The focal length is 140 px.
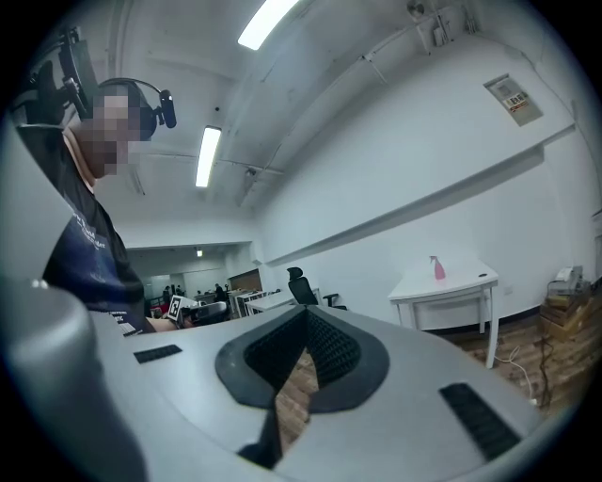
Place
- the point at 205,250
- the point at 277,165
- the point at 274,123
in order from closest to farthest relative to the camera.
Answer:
the point at 274,123 < the point at 277,165 < the point at 205,250

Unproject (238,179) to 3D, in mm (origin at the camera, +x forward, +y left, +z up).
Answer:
(2823, 1462, 1295)

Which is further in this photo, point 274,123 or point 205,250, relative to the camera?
point 205,250

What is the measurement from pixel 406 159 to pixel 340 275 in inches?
65.41

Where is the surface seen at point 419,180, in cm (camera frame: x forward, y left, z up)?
(107.9, -108.4, 55.1)

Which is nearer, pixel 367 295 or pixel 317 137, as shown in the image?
pixel 367 295

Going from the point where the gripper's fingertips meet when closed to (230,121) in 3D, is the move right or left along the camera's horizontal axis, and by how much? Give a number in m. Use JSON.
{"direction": "left", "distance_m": 1.035}

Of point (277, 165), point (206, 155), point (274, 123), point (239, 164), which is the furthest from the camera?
point (277, 165)

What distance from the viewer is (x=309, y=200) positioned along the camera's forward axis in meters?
2.188

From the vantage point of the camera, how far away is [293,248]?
8.287 feet

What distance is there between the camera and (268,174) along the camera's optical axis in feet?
8.921

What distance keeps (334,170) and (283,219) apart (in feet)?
4.464

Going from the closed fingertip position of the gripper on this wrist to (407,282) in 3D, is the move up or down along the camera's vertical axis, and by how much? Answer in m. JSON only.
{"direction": "down", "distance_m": 0.367}

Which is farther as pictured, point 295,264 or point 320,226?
point 295,264

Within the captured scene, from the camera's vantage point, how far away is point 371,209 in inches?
58.06

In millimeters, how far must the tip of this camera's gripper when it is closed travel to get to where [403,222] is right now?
1668

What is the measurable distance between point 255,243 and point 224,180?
5.537ft

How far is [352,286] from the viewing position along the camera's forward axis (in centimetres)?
185.7

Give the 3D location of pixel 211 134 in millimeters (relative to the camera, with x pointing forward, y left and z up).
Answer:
(1278, 1115, 1238)

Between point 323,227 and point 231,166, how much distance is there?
2125 mm

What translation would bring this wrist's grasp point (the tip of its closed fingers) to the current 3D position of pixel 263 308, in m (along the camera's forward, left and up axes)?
(1.630, 0.540, -0.880)

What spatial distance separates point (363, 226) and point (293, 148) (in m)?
1.774

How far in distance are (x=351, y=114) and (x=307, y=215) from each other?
1.628 m

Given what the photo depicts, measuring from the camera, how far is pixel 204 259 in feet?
14.600

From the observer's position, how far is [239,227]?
11.194 feet

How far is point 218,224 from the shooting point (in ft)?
10.120

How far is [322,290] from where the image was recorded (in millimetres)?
2270
